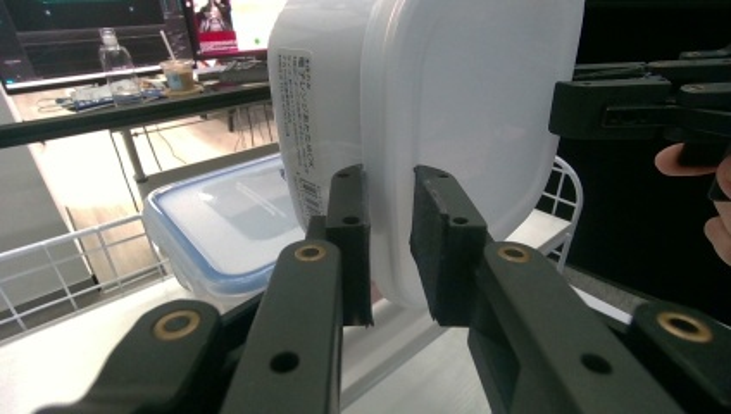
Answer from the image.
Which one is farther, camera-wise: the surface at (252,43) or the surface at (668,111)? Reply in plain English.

Measured from the camera, the farther of the surface at (252,43) and the surface at (668,111) is the surface at (252,43).

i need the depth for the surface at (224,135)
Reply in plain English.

The estimated depth of the surface at (224,135) from the camera is 123.0 in.

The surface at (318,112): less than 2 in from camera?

Nope.

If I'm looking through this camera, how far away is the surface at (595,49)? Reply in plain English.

The distance from the camera to the surface at (595,49) is 40.6 in.

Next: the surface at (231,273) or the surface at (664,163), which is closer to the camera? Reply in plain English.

Of the surface at (231,273) and the surface at (664,163), the lower depth value goes to the surface at (231,273).

